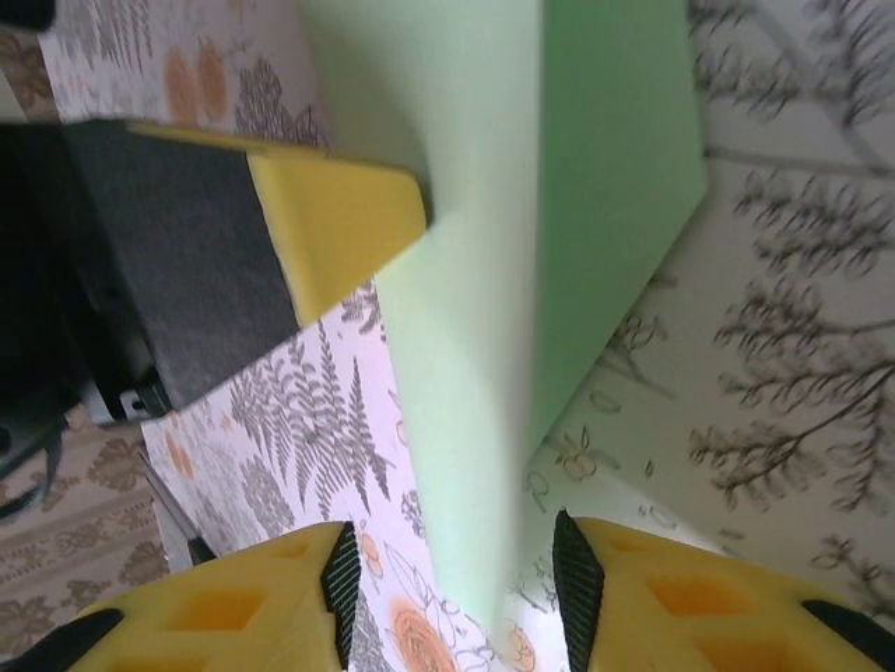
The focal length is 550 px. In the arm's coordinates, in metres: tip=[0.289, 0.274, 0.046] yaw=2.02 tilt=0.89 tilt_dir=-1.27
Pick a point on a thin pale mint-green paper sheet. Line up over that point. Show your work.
Thin pale mint-green paper sheet: pixel (561, 175)
Spot straight below the gripper: (583, 470)
Offset right in the image ≈ -0.008 m
Offset up in the image ≈ 0.059 m
Image right, in the arm's axes = (cos(yaw), sin(yaw)) = (cos(2.02), sin(2.02)) = (-0.434, 0.901)
Image up, in the arm's axes = (-sin(yaw), cos(yaw)) = (-0.901, -0.434)
Move = offset right × image right + offset up × image up = -0.008 × (-0.434, 0.901) + 0.059 × (-0.901, -0.434) = (-0.050, -0.033) m
New position = tip + move = (0.289, 0.274) + (-0.050, -0.033) = (0.239, 0.241) m
Length of the move = √((-0.050)² + (-0.033)²) = 0.060 m
Lined up before the move (within 0.02 m)? 0.060 ≥ 0.02, so no
